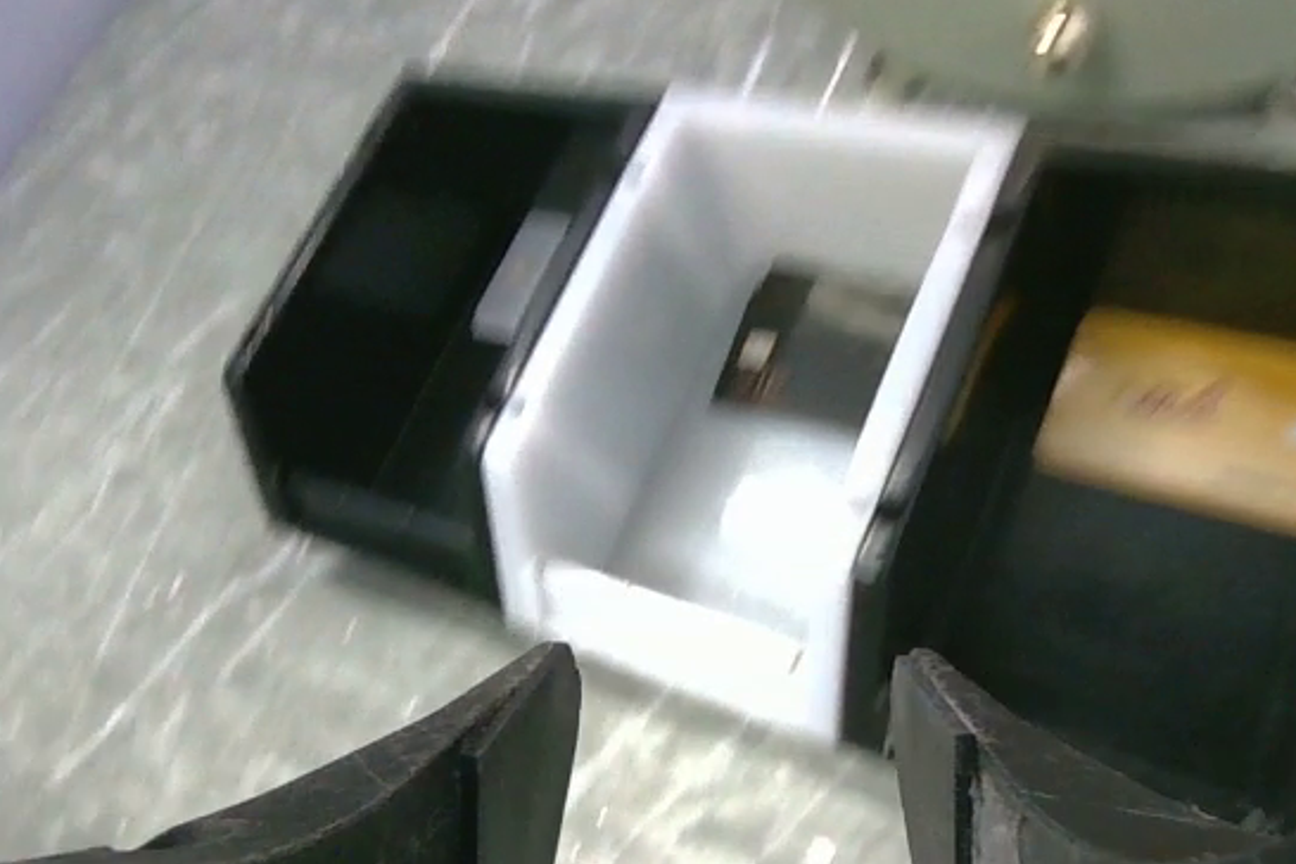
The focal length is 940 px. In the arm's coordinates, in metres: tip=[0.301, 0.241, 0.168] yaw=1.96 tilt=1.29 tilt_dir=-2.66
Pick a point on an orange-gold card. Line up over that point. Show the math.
Orange-gold card: at (1204, 418)
Spot straight below the gripper: (909, 791)
Error right in the picture ≈ 0.101 m
Error up in the picture ≈ 0.111 m
Picture right, in the arm's axes = (cos(yaw), sin(yaw)) = (cos(1.96), sin(1.96)) = (-0.379, 0.925)
Picture up, in the arm's axes = (-sin(yaw), cos(yaw)) = (-0.925, -0.379)
Move = error right × picture right + error up × picture up = 0.101 × (-0.379, 0.925) + 0.111 × (-0.925, -0.379) = (-0.141, 0.051) m
Goal = tip + move = (0.301, 0.241) + (-0.141, 0.051) = (0.160, 0.292) m
Length of the move = √((-0.141)² + 0.051²) = 0.150 m
Lined up to begin with (within 0.02 m)? 0.150 ≥ 0.02, so no
